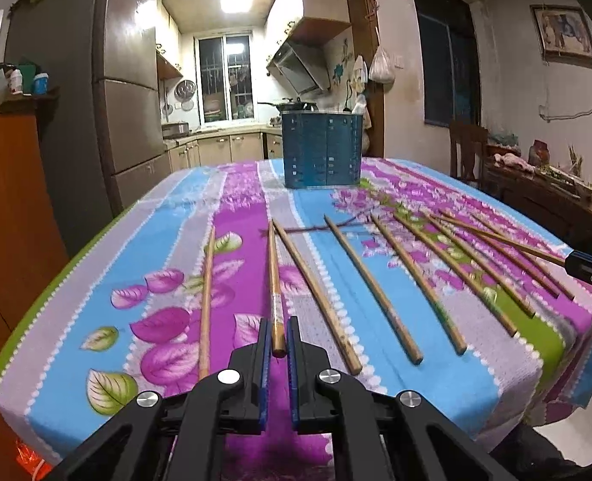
Looking at the spot at column 125, row 207 and the spot at column 288, row 261, the one further back is the spot at column 125, row 207.
From the viewpoint of this photo, the spot at column 396, row 147 is 164.6 cm away.
Looking at the spot at column 134, row 344 and the spot at column 113, row 193, what sits nearer the lens is the spot at column 134, row 344.
The camera sees the spot at column 480, row 108 at a depth of 178.4 cm.
Seen from the camera, the spot at column 96, row 315 lies at a depth of 17.9 cm.
